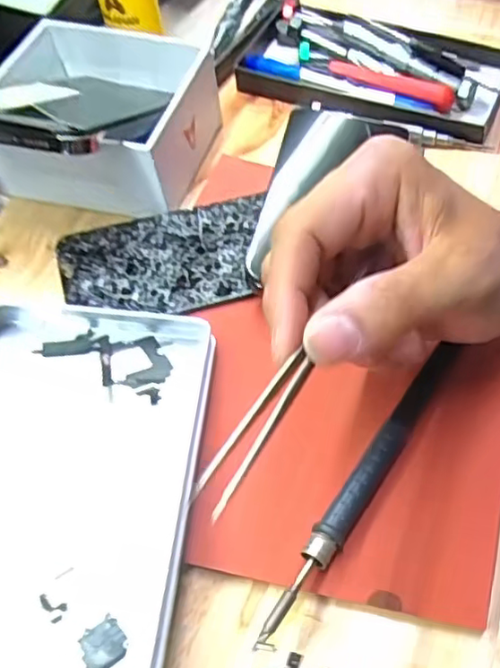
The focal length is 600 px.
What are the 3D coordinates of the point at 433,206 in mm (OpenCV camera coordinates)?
(67, -43, 217)

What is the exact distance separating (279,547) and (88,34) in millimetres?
326

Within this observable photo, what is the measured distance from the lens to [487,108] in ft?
1.410

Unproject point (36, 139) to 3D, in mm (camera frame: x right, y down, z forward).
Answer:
(-88, -79, 317)

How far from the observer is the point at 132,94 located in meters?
0.442

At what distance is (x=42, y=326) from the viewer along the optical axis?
1.033 feet

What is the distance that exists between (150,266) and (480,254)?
0.187 m

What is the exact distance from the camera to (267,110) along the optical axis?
448mm

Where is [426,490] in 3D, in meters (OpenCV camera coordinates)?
(0.077, 0.069, 0.244)

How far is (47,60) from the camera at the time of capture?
1.450 feet

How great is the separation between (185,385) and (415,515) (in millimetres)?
121

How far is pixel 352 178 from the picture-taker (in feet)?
0.719

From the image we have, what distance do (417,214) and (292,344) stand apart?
0.215 ft

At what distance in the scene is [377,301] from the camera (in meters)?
0.197

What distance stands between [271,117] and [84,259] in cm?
17.0

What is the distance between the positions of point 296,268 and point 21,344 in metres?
0.155

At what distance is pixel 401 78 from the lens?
0.424 metres

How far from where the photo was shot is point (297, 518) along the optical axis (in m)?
0.247
